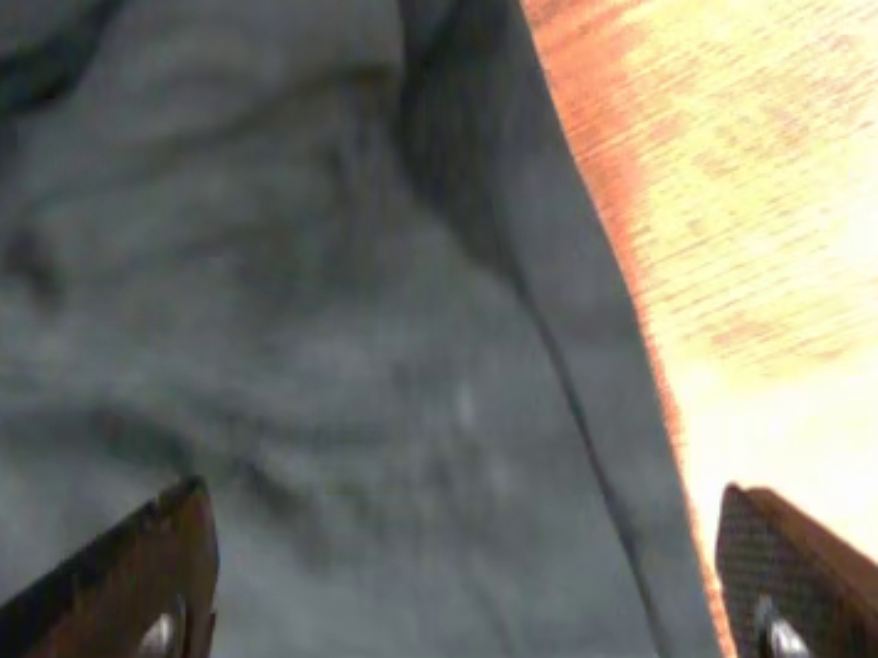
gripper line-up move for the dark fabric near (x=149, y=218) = Left: 2.2in and up: 0.7in
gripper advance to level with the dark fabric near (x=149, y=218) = 1.8in
